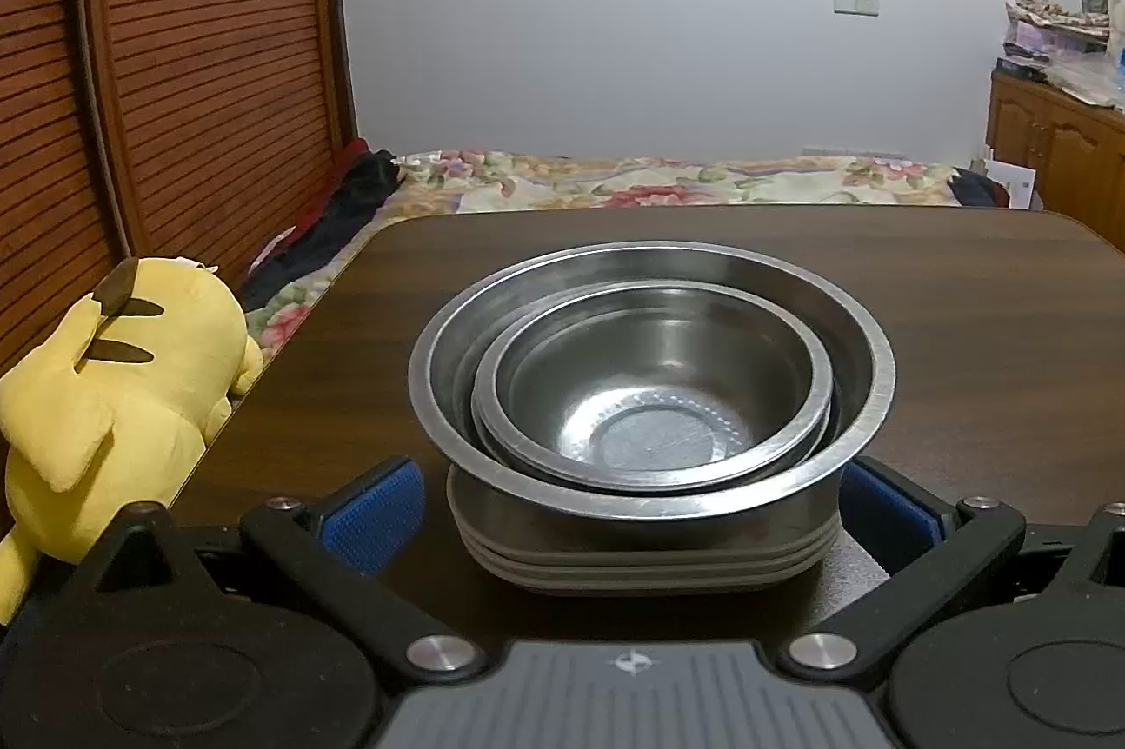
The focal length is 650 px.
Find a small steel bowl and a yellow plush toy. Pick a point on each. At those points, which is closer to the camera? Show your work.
Small steel bowl: pixel (637, 383), depth ≈ 28.0 cm
Yellow plush toy: pixel (110, 414), depth ≈ 46.3 cm
Compare the depths: 28.0 < 46.3
Closer: small steel bowl
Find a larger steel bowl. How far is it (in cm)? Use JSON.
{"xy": [449, 347], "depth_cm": 24.0}
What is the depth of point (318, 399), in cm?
33.0
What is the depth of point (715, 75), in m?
2.167
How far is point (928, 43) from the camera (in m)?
2.073
